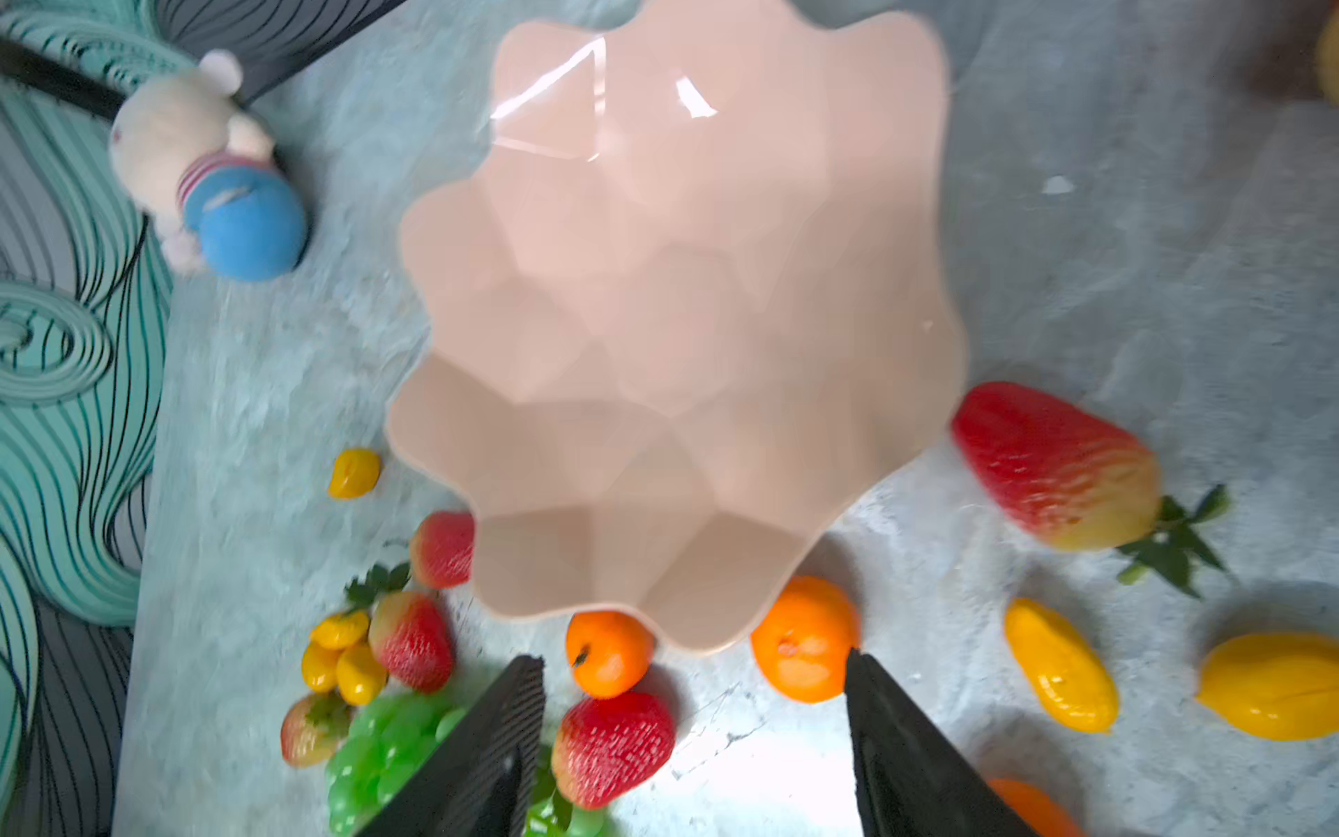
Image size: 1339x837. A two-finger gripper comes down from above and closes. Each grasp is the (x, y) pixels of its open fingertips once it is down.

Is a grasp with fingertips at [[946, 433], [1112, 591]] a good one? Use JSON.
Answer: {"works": false, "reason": "misses"}

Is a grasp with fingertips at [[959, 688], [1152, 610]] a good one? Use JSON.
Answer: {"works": true}

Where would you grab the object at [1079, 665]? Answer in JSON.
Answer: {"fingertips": [[984, 671], [1121, 625]]}

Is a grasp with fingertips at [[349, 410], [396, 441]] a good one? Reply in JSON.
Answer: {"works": false, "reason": "misses"}

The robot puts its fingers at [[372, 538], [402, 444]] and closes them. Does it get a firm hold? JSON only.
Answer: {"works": false, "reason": "misses"}

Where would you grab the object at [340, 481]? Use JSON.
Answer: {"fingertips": [[350, 515], [381, 430]]}

